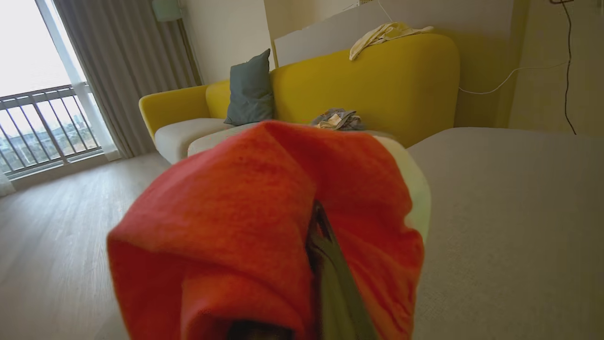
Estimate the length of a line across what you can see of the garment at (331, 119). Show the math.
Physical size ≈ 18.3 cm
Edge pixels: (314, 119), (360, 119)
Apparent size = 360 − 314 = 46 px
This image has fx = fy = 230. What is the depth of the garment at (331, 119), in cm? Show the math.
Depth = focal length × physical size ÷ apparent size = 230 × 18.3 ÷ 46 = 91.5 cm
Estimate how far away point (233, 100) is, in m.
1.56
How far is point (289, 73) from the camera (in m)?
1.29
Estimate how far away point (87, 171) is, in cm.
249.8
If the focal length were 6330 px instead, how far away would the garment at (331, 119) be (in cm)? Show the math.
Depth = focal length × physical size ÷ apparent size = 6330 × 18.3 ÷ 46 = 2518.2 cm
